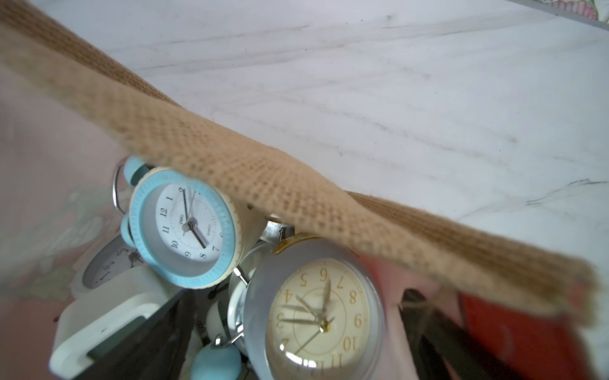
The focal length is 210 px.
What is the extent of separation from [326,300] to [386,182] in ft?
0.653

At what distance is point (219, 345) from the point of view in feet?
0.479

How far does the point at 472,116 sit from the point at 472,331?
1.050 feet

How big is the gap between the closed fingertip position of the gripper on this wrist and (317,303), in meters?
0.028

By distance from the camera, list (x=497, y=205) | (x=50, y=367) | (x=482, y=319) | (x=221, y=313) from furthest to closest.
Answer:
(x=497, y=205) → (x=221, y=313) → (x=50, y=367) → (x=482, y=319)

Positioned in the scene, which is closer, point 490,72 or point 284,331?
point 284,331

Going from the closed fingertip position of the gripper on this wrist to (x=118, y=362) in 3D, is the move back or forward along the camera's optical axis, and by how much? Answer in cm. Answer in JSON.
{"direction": "back", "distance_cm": 3.6}

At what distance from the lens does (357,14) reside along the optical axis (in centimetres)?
30.3

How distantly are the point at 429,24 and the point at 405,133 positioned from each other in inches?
6.14

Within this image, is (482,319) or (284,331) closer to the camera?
(482,319)

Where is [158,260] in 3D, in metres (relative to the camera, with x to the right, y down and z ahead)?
(-0.090, 0.047, 0.138)

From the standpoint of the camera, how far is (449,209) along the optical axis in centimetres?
27.7

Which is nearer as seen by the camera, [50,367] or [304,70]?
[50,367]

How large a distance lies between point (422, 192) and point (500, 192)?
0.341ft

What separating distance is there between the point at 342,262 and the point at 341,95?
0.751 ft

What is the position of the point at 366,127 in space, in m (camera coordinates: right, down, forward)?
(0.093, -0.069, 0.287)

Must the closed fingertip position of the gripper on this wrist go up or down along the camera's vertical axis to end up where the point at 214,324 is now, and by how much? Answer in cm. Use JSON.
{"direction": "down", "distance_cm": 4.7}

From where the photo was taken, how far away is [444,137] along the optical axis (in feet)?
0.942

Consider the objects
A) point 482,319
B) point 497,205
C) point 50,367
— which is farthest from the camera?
point 497,205

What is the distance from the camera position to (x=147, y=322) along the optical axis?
75mm

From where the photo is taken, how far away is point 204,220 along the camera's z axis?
134 millimetres

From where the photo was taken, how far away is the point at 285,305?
0.112 meters

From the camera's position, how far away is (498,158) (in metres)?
0.285

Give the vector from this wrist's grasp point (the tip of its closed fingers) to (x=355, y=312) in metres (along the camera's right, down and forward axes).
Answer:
(0.033, 0.020, 0.029)

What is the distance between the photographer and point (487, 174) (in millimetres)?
283

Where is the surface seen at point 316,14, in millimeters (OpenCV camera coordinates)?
(27, -222, 302)

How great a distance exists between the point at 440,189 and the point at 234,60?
32.1 centimetres
